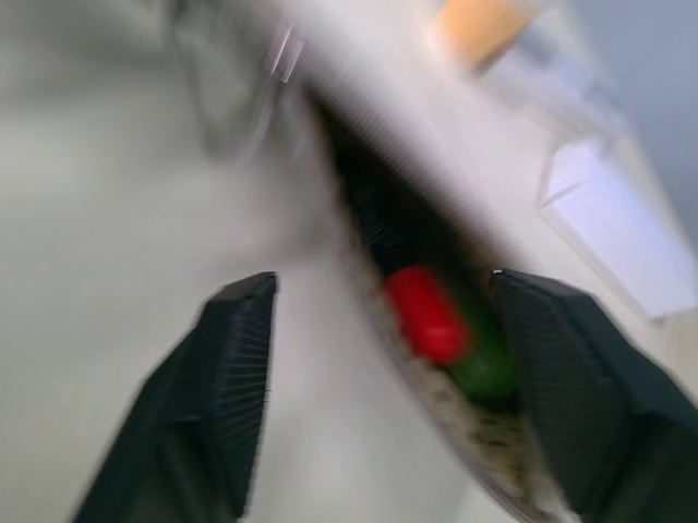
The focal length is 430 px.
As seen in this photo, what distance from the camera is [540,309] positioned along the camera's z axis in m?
0.078

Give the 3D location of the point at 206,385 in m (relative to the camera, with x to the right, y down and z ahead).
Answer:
(-0.019, 0.018, 0.061)

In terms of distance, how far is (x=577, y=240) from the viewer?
0.382m

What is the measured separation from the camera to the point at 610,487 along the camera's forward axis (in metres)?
0.064

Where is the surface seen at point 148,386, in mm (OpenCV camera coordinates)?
(-28, 18, 62)

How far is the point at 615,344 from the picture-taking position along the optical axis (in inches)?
2.55

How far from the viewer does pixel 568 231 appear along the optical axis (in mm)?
380

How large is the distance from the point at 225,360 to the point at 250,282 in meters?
0.030

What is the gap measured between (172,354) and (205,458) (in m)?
0.016

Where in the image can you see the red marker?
(428, 316)

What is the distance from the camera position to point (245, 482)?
7.1cm

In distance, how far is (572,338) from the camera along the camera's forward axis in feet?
0.221

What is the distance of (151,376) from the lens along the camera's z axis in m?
0.063

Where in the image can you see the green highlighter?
(485,372)

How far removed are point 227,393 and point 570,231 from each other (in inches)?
15.24
